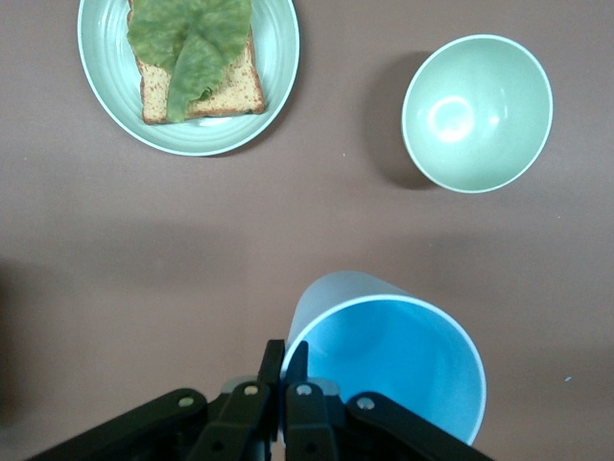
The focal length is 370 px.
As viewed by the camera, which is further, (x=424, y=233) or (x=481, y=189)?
(x=424, y=233)

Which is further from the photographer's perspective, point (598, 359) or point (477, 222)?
point (598, 359)

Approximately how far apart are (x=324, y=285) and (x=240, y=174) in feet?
0.74

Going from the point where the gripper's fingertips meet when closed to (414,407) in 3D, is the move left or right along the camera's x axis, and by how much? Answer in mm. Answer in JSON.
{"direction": "right", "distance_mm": 60}

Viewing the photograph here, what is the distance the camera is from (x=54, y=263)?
1.299ft

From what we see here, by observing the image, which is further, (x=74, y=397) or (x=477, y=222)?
(x=74, y=397)

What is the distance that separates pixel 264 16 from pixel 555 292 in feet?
1.40

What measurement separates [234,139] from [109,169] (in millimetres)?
135

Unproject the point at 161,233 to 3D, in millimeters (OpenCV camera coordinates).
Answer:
(-157, -1, 393)

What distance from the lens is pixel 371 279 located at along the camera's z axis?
19.0 centimetres

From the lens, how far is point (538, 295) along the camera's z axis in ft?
1.38

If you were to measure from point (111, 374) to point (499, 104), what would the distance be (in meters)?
0.51

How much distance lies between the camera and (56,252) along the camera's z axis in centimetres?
39.3

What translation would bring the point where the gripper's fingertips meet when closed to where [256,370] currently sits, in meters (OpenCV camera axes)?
(-0.051, 0.094, 0.263)

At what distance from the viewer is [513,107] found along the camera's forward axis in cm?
34.9

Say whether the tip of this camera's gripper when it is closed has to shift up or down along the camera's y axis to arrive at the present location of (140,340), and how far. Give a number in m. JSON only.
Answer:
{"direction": "down", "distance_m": 0.057}

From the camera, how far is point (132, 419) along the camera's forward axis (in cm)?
10.1

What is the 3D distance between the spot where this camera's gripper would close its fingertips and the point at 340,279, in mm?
55

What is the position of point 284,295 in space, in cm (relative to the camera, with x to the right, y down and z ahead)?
(-2.8, 6.7, 41.0)

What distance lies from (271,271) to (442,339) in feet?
0.83

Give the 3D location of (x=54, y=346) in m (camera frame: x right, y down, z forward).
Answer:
(-0.288, 0.126, 0.415)

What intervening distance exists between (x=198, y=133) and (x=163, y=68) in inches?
2.50

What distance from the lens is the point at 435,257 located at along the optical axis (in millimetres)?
407

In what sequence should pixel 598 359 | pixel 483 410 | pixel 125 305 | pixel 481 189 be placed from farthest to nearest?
pixel 598 359, pixel 125 305, pixel 481 189, pixel 483 410

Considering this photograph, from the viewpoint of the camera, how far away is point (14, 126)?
367mm

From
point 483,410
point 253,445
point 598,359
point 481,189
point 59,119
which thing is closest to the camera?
point 253,445

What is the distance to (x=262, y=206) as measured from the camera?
15.35 inches
